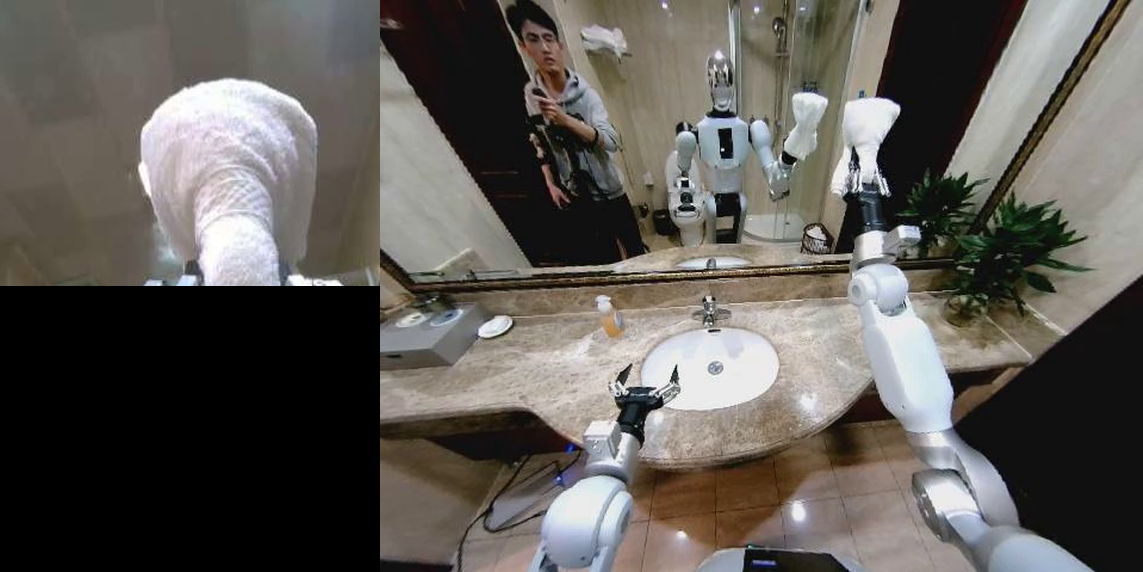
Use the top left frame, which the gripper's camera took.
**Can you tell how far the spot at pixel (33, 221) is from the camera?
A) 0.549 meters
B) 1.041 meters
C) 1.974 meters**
C) 1.974 meters

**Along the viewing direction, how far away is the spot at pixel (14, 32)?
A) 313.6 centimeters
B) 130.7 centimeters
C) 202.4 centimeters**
B) 130.7 centimeters

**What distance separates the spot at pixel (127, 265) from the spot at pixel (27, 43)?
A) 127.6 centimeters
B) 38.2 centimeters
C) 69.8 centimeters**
A) 127.6 centimeters

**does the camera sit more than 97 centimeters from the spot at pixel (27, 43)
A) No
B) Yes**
B) Yes

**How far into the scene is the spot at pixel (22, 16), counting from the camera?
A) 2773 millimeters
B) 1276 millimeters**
B) 1276 millimeters

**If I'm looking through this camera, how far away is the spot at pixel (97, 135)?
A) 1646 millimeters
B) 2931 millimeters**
A) 1646 millimeters

